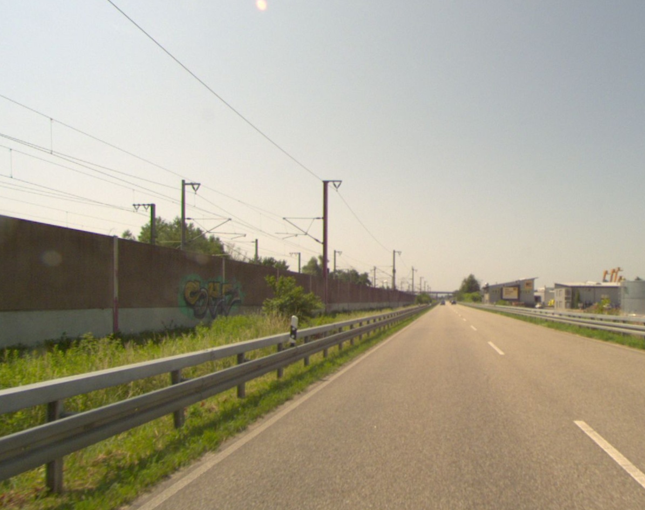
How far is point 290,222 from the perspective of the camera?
1773 inches

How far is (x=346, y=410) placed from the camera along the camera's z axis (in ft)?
25.0

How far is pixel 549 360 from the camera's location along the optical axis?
11.7 metres

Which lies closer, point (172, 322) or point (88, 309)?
point (88, 309)

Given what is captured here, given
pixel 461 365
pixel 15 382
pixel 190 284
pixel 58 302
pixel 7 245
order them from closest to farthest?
pixel 15 382, pixel 461 365, pixel 7 245, pixel 58 302, pixel 190 284

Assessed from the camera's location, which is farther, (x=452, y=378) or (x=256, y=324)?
(x=256, y=324)

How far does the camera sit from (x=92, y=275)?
53.4ft

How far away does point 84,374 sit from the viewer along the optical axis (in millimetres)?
10583

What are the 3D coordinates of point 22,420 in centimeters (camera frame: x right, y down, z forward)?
(-227, 134, 450)

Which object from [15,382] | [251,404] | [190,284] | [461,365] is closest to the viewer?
[251,404]

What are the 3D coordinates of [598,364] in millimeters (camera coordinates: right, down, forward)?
(6782, 2642, 10686)

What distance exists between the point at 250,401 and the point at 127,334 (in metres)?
9.93

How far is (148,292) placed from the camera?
1876cm

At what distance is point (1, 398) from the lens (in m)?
8.04

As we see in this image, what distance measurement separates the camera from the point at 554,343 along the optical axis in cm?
1640

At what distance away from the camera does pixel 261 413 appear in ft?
24.4

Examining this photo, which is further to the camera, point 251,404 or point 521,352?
point 521,352

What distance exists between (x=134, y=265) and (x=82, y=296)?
253 centimetres

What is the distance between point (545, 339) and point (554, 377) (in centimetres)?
1049

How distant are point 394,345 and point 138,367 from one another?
31.2ft

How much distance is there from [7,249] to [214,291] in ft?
33.4

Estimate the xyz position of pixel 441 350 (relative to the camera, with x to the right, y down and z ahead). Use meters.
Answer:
(4.00, 3.12, 15.52)

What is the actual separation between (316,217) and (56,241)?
3019 centimetres
